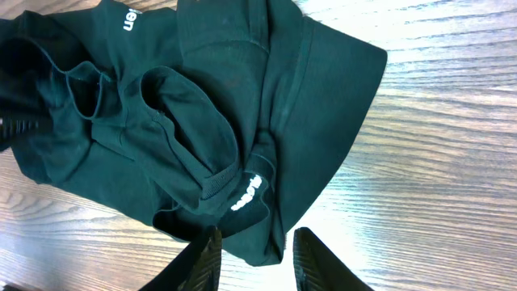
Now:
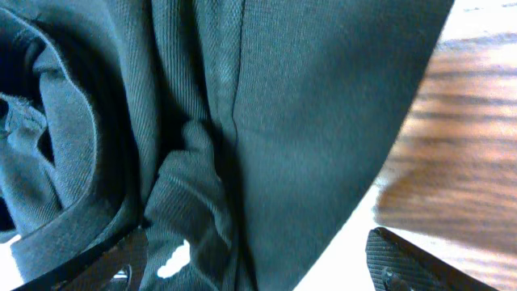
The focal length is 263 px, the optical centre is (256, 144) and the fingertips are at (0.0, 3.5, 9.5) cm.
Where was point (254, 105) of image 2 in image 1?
[295, 126]
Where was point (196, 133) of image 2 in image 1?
[267, 136]
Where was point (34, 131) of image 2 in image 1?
[155, 129]
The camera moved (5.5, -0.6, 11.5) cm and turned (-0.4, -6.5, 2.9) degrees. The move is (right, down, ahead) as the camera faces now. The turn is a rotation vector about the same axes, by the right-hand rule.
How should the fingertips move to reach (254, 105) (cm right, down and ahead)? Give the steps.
Same point in image 1: (295, 126)
Lens distortion: small
With the camera's turn undone = (295, 126) rotated by (0.4, 6.5, -2.9) degrees = (325, 121)
Shift in x = 325 − 254 = 71 px
Pixels from centre = 325 − 256 = 69 px
Depth = (focal length × move right − pixels from centre × move ahead) ÷ shift = (263 × 5.5 − 69 × 11.5) ÷ 71 = (1446.5 − 793.5) ÷ 71 = 653 ÷ 71 = 9.2 cm
Right of the camera = (x − centre x) × depth ÷ focal length = (254 − 256) × 9.2 ÷ 263 = -0.1 cm
Down from the camera = (y − centre y) × depth ÷ focal length = (105 − 144) × 9.2 ÷ 263 = -1.4 cm
Offset = (right, down, depth) − fingertips = (-0.1, -1.4, 9.2) − (0.0, 3.5, 9.5) = (-0.1, -4.9, -0.3) cm
Is that point where the fingertips would close? no
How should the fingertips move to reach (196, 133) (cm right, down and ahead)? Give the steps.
Same point in image 1: (267, 136)
Lens distortion: small
With the camera's turn undone = (267, 136) rotated by (0.4, 6.5, -2.9) degrees = (297, 133)
Shift in x = 297 − 196 = 101 px
Pixels from centre = 297 − 256 = 41 px
Depth = (focal length × move right − pixels from centre × move ahead) ÷ shift = (263 × 5.5 − 41 × 11.5) ÷ 101 = (1446.5 − 471.5) ÷ 101 = 975 ÷ 101 = 9.7 cm
Right of the camera = (x − centre x) × depth ÷ focal length = (196 − 256) × 9.7 ÷ 263 = -2.2 cm
Down from the camera = (y − centre y) × depth ÷ focal length = (133 − 144) × 9.7 ÷ 263 = -0.4 cm
Offset = (right, down, depth) − fingertips = (-2.2, -0.4, 9.7) − (0.0, 3.5, 9.5) = (-2.2, -3.9, 0.2) cm
Is that point where the fingertips would close? no
